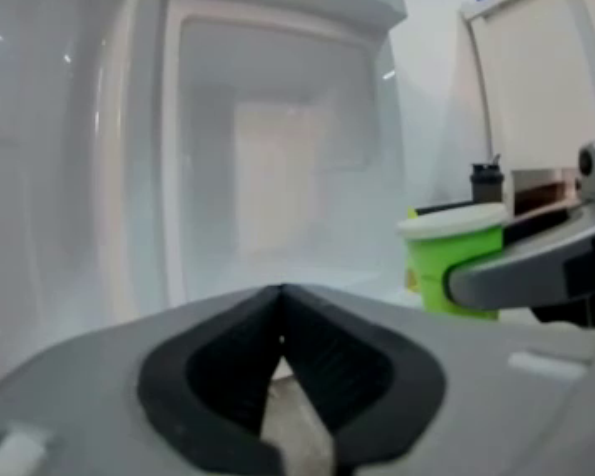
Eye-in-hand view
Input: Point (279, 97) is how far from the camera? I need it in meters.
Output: 0.361 m.
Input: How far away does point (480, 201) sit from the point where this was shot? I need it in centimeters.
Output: 55.1 cm.
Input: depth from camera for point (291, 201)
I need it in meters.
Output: 0.409 m.
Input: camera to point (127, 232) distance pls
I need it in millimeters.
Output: 156 mm.
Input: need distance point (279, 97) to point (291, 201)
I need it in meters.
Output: 0.173 m.
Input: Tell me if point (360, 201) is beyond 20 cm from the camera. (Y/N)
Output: Y.
